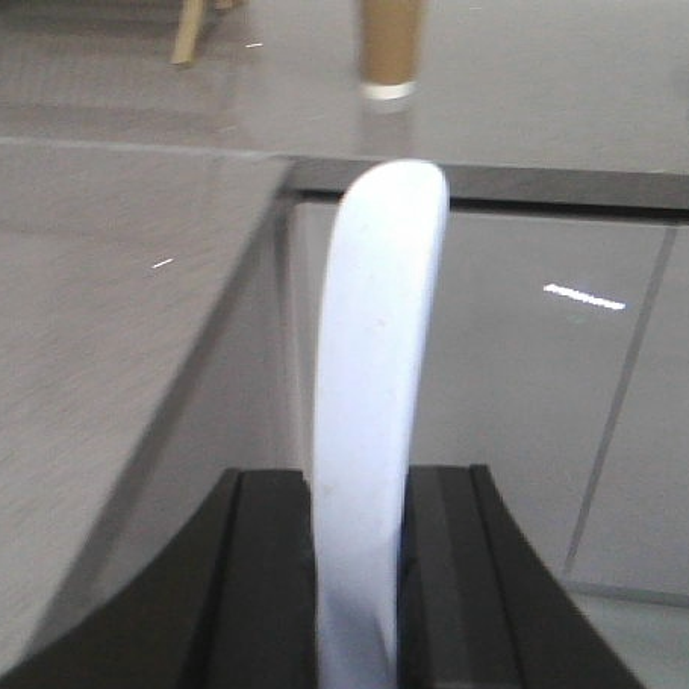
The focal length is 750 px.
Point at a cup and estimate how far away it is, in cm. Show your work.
Position in the image: (397, 71)
Opposite edges: (362, 49), (418, 49)
Size in pixels = 418 - 362 = 56 px
Actual size ≈ 6.7 cm
Distance = focal length × actual size / size in pixels = 750 × 6.7 / 56 = 89.7 cm
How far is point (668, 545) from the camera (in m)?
1.114
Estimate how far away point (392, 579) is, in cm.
9.7
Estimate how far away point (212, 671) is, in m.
0.076
